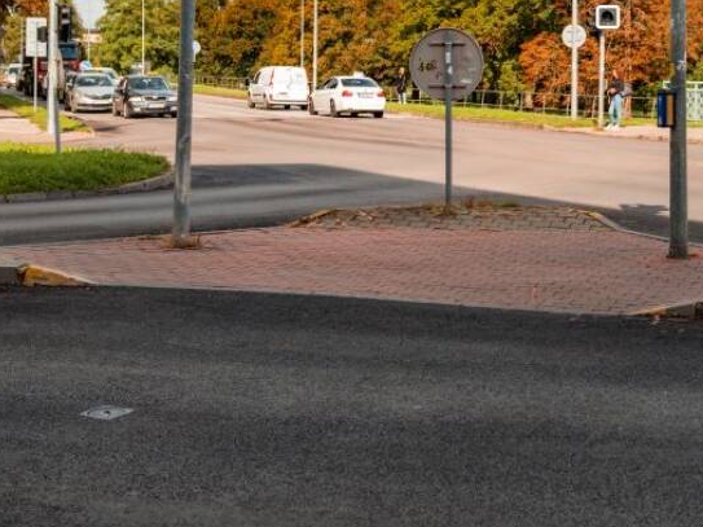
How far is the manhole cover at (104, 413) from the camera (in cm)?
529.7
